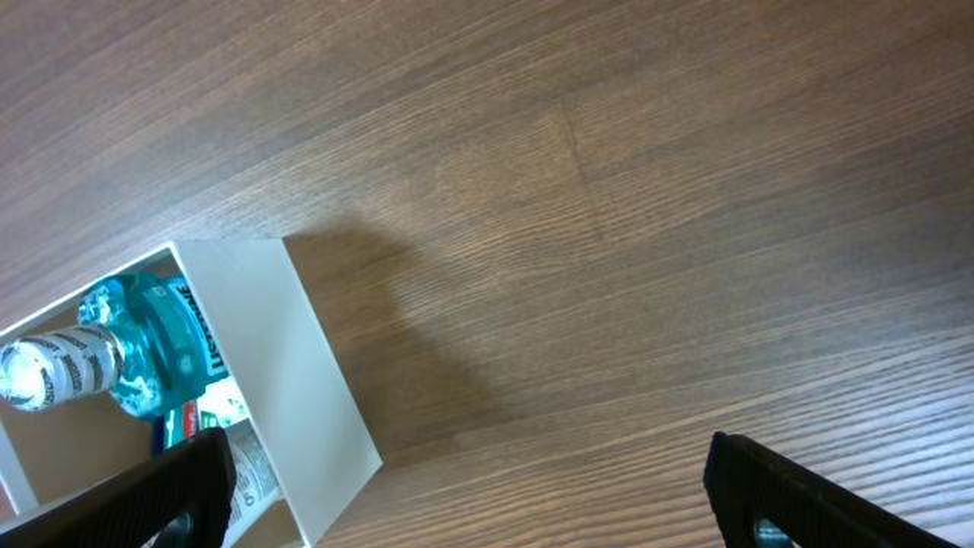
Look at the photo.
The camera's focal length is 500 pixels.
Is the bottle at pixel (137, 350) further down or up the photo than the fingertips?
up
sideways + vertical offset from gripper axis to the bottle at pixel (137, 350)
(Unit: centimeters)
left by 16.5 cm, down by 6.0 cm
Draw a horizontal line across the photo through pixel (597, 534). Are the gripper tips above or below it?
above
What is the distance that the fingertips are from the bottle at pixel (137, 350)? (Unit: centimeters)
21.4 cm
